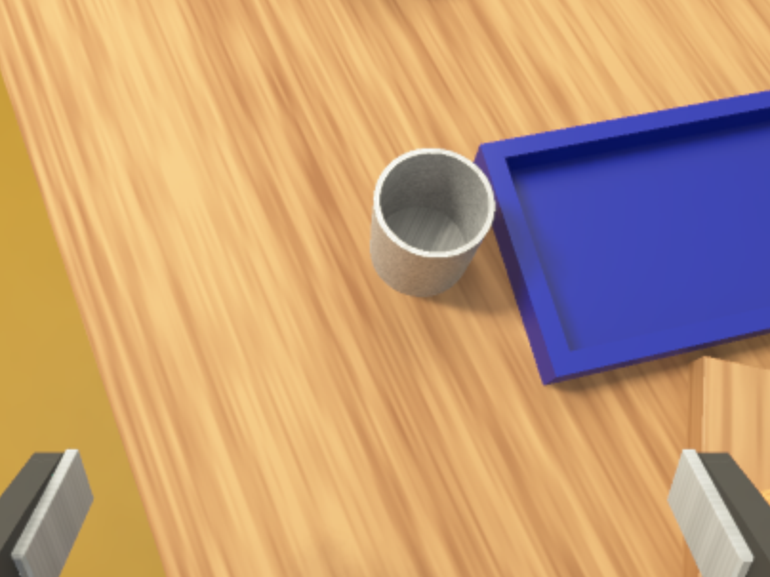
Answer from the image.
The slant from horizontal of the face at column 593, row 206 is 0°.
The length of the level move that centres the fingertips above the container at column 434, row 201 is 7.9 centimeters.
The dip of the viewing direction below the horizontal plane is 71°.
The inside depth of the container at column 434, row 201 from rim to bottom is 3.4 centimeters.
